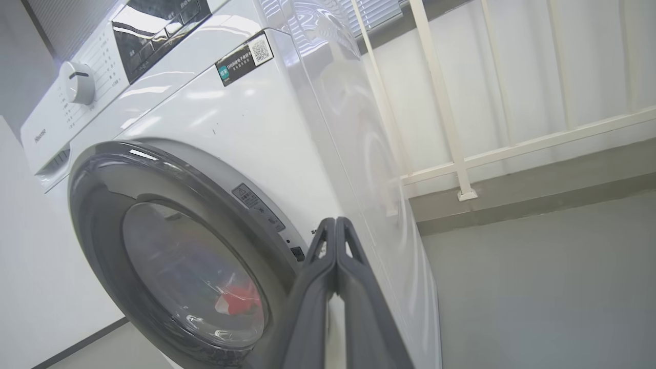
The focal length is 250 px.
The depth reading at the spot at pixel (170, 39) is 0.271 m.
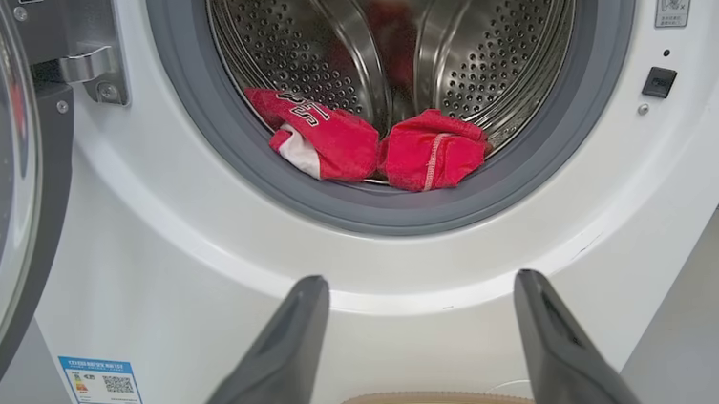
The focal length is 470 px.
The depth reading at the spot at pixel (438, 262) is 0.415 m.
